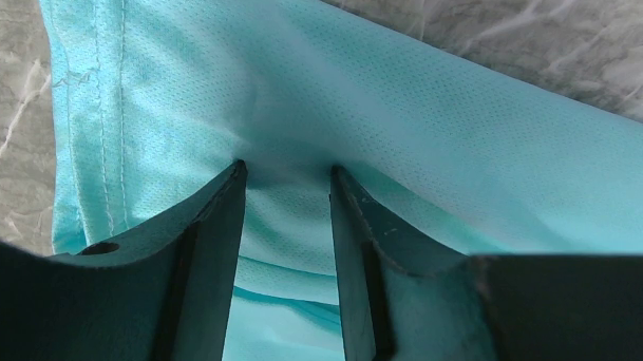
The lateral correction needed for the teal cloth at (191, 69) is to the left.
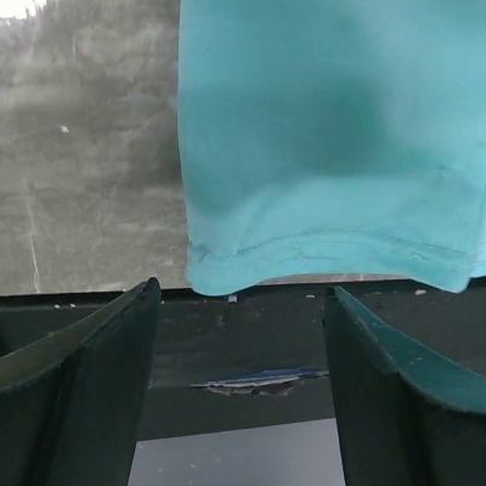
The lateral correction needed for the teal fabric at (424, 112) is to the right.
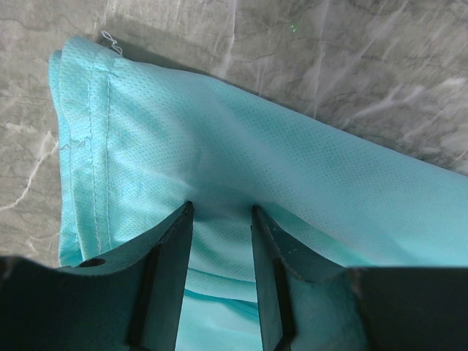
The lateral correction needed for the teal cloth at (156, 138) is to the left.
